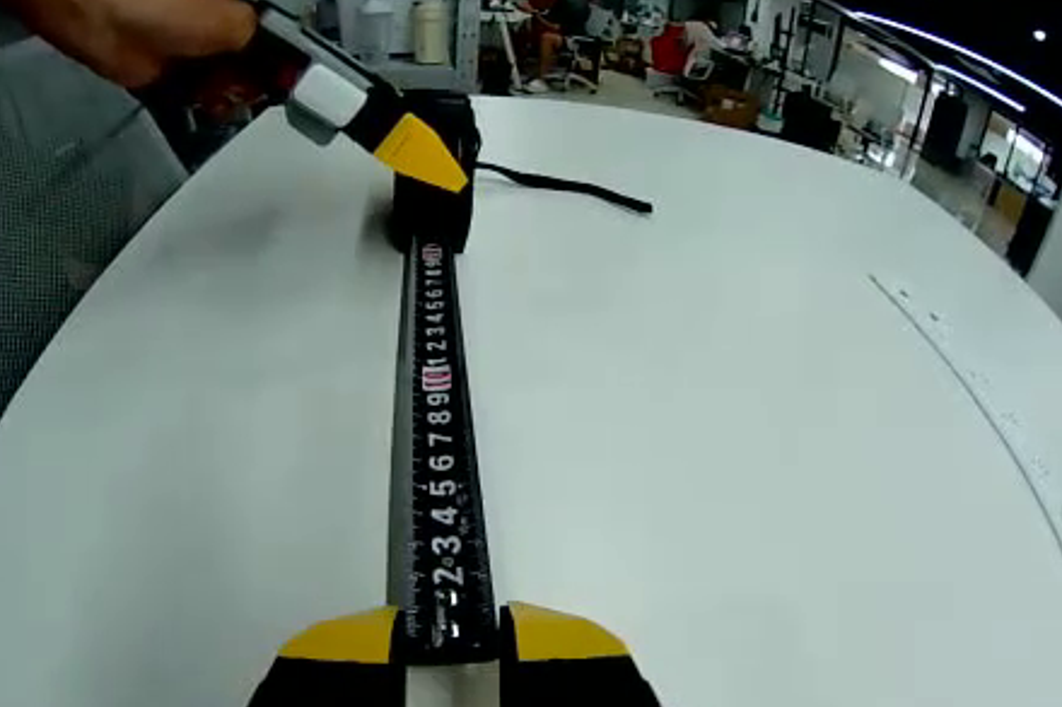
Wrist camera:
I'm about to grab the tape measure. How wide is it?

2.4 cm

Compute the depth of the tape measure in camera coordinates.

12.2 cm

